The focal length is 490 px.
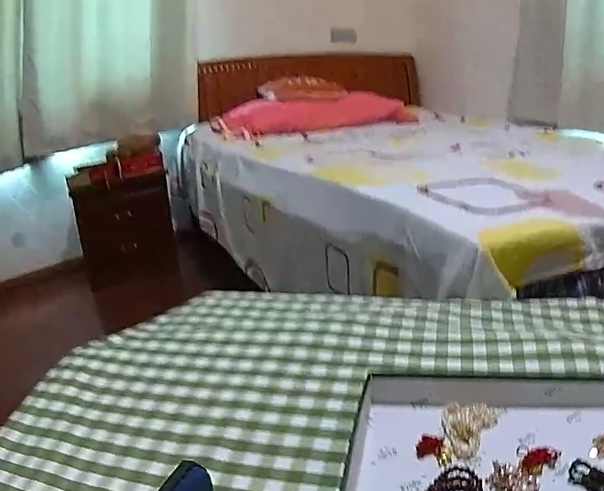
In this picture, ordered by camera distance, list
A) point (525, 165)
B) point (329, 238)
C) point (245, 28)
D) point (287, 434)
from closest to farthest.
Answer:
point (287, 434), point (329, 238), point (525, 165), point (245, 28)

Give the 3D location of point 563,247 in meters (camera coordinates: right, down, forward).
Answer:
(0.420, -0.008, 0.717)

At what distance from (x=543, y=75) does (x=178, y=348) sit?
206.3 centimetres

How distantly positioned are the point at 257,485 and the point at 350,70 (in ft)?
8.943

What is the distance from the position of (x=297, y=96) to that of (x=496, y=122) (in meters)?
1.029

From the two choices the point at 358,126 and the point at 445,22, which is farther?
the point at 445,22

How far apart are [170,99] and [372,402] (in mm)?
2215

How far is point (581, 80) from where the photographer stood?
177.6cm

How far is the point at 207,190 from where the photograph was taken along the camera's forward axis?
78.37 inches

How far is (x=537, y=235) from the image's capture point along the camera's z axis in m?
0.706

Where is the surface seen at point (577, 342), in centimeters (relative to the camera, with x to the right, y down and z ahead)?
(31.2, 10.5, 48.8)

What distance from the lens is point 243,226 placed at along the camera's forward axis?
161.3 cm

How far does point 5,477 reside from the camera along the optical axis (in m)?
0.388

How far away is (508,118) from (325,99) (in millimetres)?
937

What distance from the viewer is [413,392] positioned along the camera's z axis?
0.437m

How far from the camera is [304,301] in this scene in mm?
704

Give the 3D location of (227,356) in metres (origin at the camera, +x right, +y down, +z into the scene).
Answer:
(-0.090, 0.127, 0.566)

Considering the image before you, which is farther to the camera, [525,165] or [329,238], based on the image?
[525,165]

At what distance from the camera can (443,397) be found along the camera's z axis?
43.0cm

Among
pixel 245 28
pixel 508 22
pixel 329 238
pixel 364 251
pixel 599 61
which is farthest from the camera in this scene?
pixel 245 28

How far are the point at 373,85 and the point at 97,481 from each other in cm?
280.8

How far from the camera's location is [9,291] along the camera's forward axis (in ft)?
7.425
